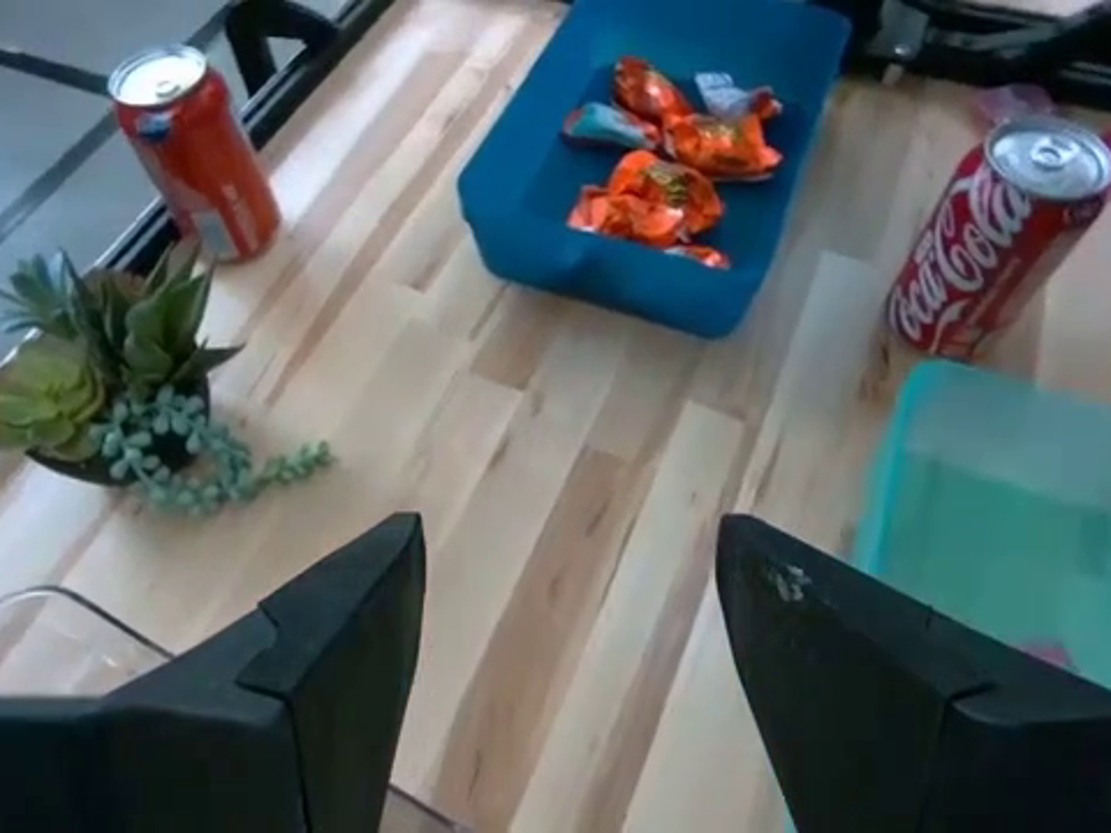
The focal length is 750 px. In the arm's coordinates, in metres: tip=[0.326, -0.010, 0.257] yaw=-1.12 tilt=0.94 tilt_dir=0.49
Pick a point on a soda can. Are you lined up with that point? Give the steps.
Soda can: pixel (170, 93)
Where the gripper would land if lowered vertically: (570, 803)
Error right in the image ≈ -0.206 m
Error up in the image ≈ 0.334 m
Image right, in the arm's axes = (cos(yaw), sin(yaw)) = (cos(-1.12), sin(-1.12)) = (0.436, -0.900)
Image up, in the arm's axes = (-sin(yaw), cos(yaw)) = (0.900, 0.436)
Move = error right × image right + error up × image up = -0.206 × (0.436, -0.900) + 0.334 × (0.900, 0.436) = (0.211, 0.331) m
Goal = tip + move = (0.326, -0.010) + (0.211, 0.331) = (0.537, 0.321) m
Length of the move = √(0.211² + 0.331²) = 0.393 m
Lined up (within 0.02 m)? 0.393 ≥ 0.02, so no
